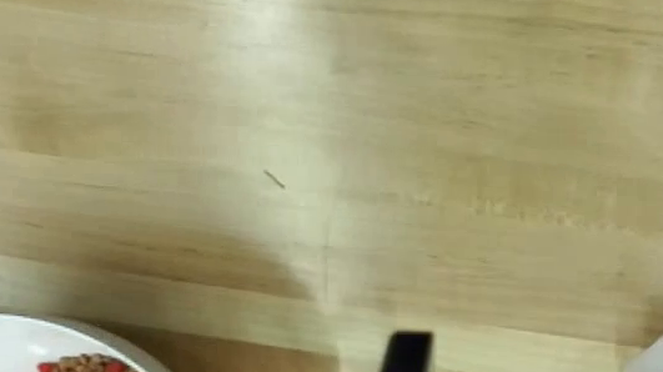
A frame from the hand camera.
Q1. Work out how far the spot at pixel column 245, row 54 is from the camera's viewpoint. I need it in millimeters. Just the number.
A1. 416

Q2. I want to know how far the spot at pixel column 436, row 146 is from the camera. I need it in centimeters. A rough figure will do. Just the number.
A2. 40

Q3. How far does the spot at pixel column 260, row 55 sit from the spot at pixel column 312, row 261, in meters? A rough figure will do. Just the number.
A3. 0.09

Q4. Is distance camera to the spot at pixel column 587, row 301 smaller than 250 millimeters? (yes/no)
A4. no

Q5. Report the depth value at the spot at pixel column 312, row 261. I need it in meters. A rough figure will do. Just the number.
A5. 0.43

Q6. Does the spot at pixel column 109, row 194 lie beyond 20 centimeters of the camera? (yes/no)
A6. yes

